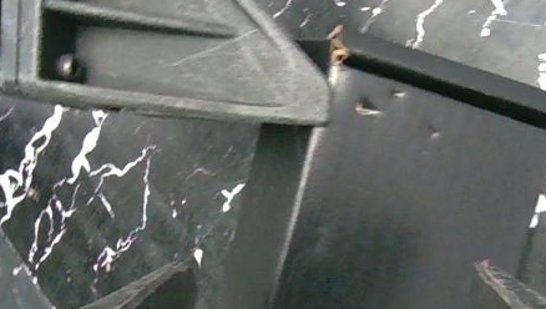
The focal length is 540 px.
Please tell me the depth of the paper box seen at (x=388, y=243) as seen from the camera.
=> 16.8 cm.
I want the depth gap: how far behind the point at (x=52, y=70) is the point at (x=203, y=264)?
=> 11.0 cm.
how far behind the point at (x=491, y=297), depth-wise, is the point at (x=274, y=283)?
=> 4.1 cm.
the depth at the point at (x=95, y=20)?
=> 16.0 cm.
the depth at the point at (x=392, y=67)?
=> 16.2 cm.
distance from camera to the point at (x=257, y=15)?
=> 16.2 cm.
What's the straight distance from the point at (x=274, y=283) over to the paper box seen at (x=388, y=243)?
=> 3.8 cm.
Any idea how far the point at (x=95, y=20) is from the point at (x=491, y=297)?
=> 12.8 cm.
